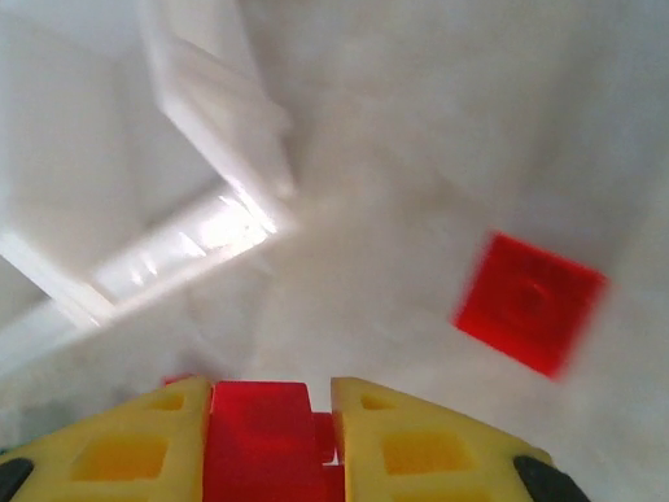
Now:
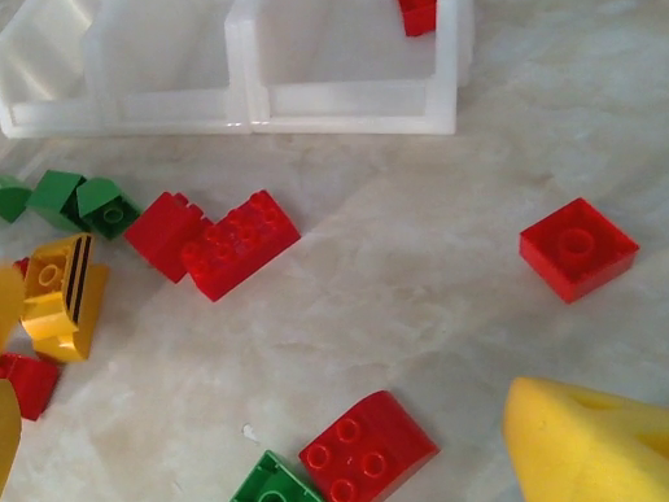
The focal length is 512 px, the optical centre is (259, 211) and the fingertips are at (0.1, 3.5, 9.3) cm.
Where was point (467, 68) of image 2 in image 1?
[276, 108]
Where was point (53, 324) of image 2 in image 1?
out of view
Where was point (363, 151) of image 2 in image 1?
[240, 259]
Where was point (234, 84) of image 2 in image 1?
[52, 293]
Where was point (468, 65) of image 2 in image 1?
[275, 103]
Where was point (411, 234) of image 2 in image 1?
[341, 346]
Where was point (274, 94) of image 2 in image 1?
[96, 281]
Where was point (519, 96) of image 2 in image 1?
[357, 92]
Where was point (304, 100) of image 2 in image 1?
[130, 270]
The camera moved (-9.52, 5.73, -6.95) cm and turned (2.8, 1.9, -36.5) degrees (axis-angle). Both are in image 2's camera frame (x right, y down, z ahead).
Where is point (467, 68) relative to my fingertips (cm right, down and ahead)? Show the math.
Same point in image 1: (276, 108)
Lens distortion: small
Corrected for the turn = (276, 108) rotated by (-2.8, -1.9, 36.5) degrees = (310, 157)
Shift in x = 310 - 467 = -157 px
Pixels from centre = 310 - 259 = 51 px
Depth = (focal length * move right - pixels from centre * move ahead) / shift = (512 * (-9.52) - 51 * (-6.95)) / (-157) = (-4874.24 - (-354.45)) / (-157) = -4519.79 / (-157) = 28.8 cm
Right of the camera = (x - centre x) * depth / focal length = (467 - 259) * 28.8 / 512 = 11.7 cm
Down from the camera = (y - centre y) * depth / focal length = (68 - 211) * 28.8 / 512 = -8.0 cm
Offset = (right, down, depth) - fingertips = (11.7, -8.0, 28.8) - (0.1, 3.5, 9.3) = (11.6, -11.5, 19.5) cm
Between the fingers? no
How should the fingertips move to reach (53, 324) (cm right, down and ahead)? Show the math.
Same point in image 1: out of view, so can't triangulate
Estimated depth: about 28.9 cm
Right of the camera = (x - centre x) * depth / focal length = (53 - 259) * 28.9 / 512 = -11.6 cm
Down from the camera = (y - centre y) * depth / focal length = (324 - 211) * 28.9 / 512 = 6.4 cm
Offset = (right, down, depth) - fingertips = (-11.6, 6.4, 28.9) - (0.1, 3.5, 9.3) = (-11.7, 2.9, 19.6) cm
Between the fingers? no
